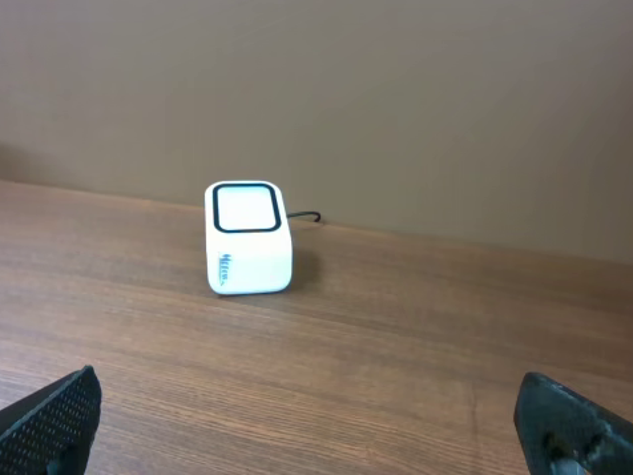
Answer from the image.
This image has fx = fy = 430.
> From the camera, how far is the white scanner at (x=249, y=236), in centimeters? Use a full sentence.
Looking through the camera, the white scanner at (x=249, y=236) is about 44.9 centimeters away.
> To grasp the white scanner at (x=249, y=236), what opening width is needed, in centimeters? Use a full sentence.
The white scanner at (x=249, y=236) has a width of 8.7 centimeters.
